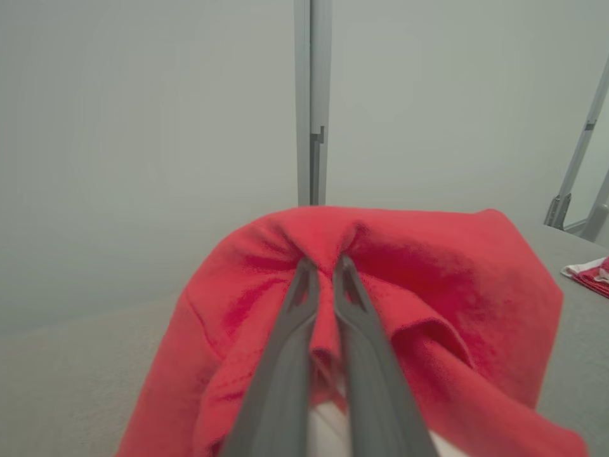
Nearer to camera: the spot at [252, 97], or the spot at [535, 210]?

spot at [252, 97]

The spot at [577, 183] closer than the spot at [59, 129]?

No.

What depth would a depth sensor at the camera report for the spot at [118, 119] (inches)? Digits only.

20.0

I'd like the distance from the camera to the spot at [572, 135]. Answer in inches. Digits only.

37.7

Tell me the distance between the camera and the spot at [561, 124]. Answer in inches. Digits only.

36.0

